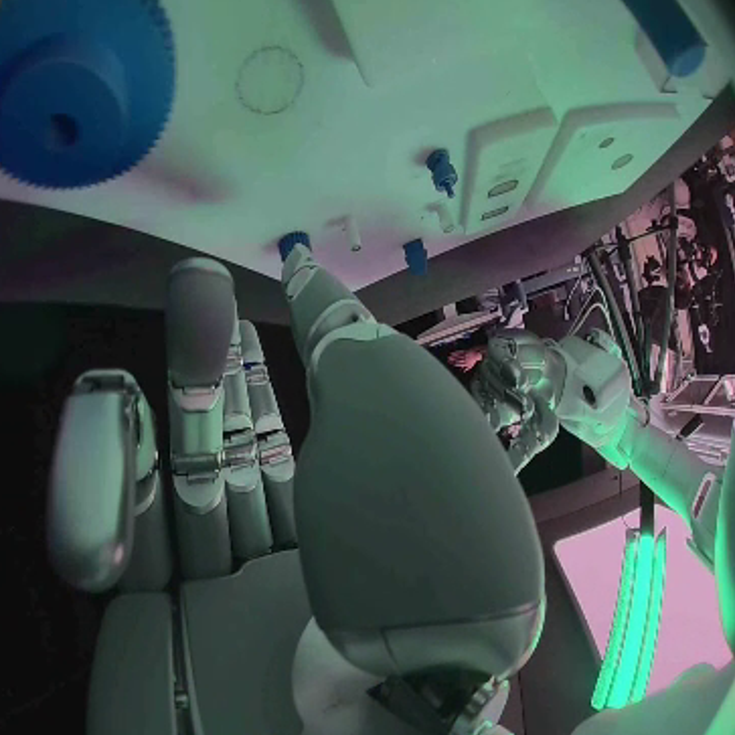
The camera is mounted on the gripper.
the point at <152, 302> depth value (millimeters):
171
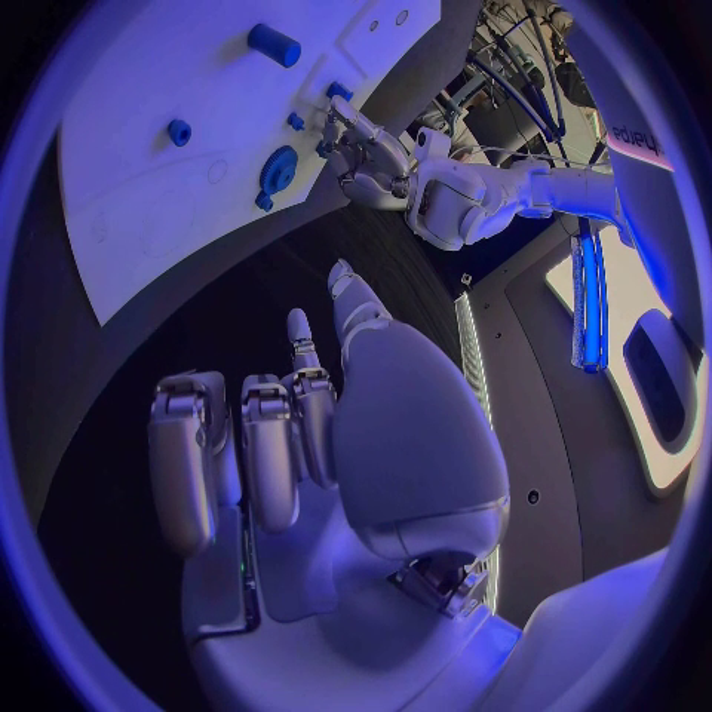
the point at <451, 266> depth value (millimeters):
2380
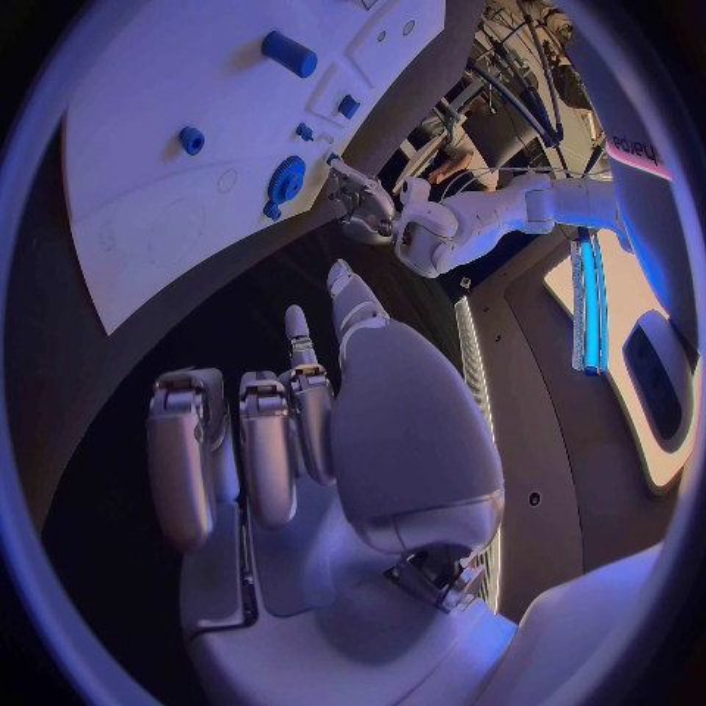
the point at <525, 362> depth value (millimeters):
1234
